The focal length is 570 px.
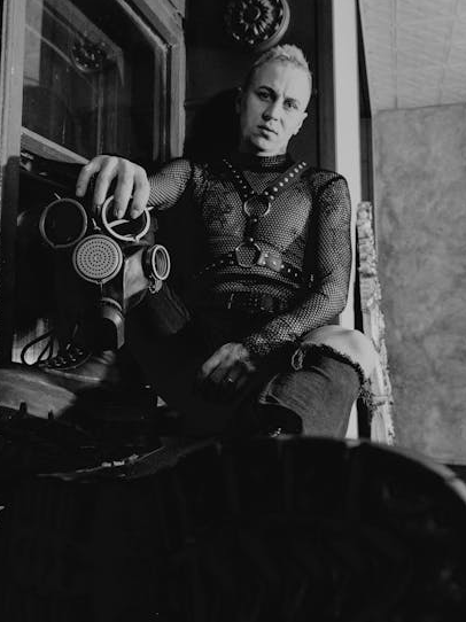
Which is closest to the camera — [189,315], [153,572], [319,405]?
[153,572]

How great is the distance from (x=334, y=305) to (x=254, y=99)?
55 centimetres

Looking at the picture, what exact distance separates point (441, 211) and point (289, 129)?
11.3ft

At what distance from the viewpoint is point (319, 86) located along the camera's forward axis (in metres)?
1.85

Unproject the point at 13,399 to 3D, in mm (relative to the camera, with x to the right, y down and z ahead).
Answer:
(-288, 117, 737)

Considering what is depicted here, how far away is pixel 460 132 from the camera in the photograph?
14.6ft

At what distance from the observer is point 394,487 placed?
0.42m

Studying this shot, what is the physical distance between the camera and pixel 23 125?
1.24 m

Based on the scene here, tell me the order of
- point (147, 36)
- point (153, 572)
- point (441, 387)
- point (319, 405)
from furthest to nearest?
1. point (441, 387)
2. point (147, 36)
3. point (319, 405)
4. point (153, 572)

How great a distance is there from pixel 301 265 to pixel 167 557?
0.83 m

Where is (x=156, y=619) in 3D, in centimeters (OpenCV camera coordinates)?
(-7, 27, 48)

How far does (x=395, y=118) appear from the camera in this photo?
4588mm

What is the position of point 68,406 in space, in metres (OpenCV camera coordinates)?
(-0.24, 0.14, 0.84)

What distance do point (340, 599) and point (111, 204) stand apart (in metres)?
0.71

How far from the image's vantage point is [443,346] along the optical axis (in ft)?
13.9

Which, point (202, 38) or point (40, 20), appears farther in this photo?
point (202, 38)

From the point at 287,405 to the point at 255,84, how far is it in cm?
87

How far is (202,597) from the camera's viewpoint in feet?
1.49

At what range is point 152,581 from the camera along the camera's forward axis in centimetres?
48

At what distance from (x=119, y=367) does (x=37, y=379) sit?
0.76 ft

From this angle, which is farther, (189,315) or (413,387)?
(413,387)

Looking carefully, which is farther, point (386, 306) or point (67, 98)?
point (386, 306)

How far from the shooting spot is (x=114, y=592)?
1.61ft
